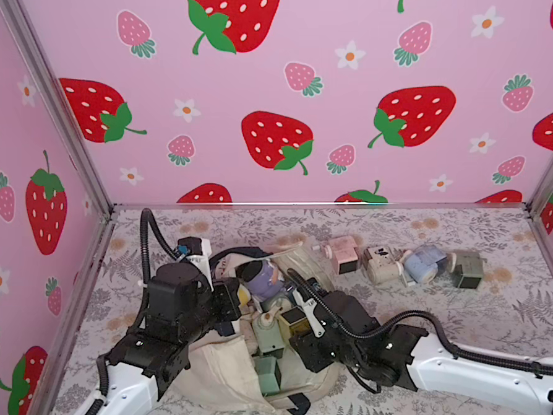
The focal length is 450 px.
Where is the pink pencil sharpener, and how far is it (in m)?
(344, 248), 1.076 m
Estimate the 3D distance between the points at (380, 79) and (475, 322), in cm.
58.1
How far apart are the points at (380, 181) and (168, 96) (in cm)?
57.5
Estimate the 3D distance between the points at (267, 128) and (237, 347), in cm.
57.2
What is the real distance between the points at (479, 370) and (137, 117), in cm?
92.3
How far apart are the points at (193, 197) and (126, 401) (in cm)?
81.2
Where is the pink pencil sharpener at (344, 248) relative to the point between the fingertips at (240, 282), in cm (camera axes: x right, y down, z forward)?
21.5, -6.3, 26.0
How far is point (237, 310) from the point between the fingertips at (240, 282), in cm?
10.8
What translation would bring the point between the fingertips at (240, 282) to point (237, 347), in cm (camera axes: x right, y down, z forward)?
0.5, 10.3, -7.0
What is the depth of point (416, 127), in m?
1.088
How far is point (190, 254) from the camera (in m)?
0.705
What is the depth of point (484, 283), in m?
1.073
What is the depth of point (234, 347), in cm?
74.9
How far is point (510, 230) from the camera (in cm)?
119.1
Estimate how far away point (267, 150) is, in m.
1.139
